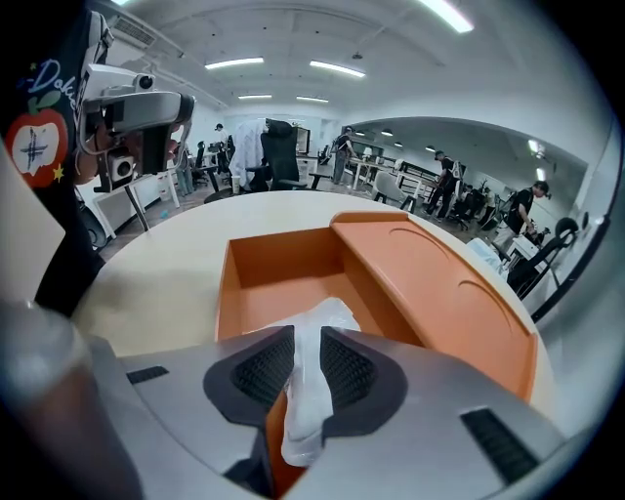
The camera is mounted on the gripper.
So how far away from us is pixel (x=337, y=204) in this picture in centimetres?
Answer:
45.1 centimetres
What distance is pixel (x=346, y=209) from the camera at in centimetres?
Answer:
42.9 centimetres
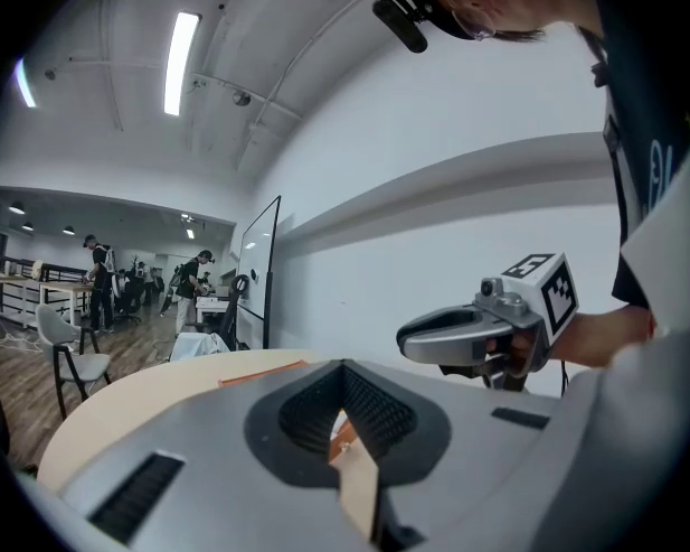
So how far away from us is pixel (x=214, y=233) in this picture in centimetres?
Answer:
404.6 centimetres
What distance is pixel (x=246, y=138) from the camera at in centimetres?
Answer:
190.6 centimetres
